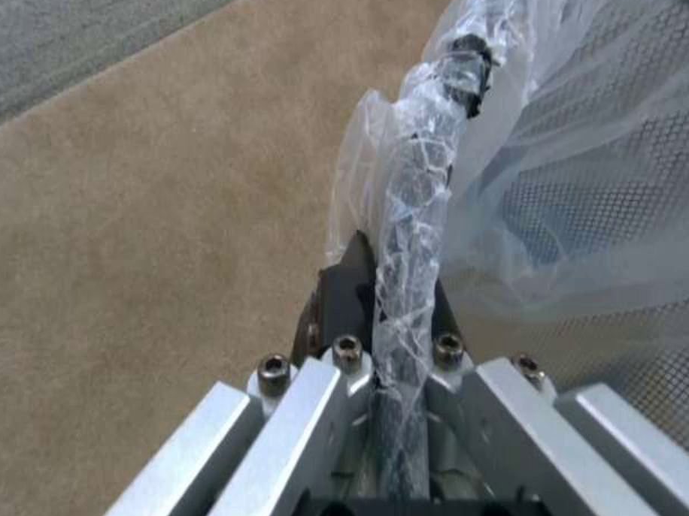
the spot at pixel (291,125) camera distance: 69.2cm
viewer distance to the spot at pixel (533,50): 13.9cm
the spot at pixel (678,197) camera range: 17.0cm
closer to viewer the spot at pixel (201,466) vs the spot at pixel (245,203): the spot at pixel (201,466)
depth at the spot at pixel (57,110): 51.8cm
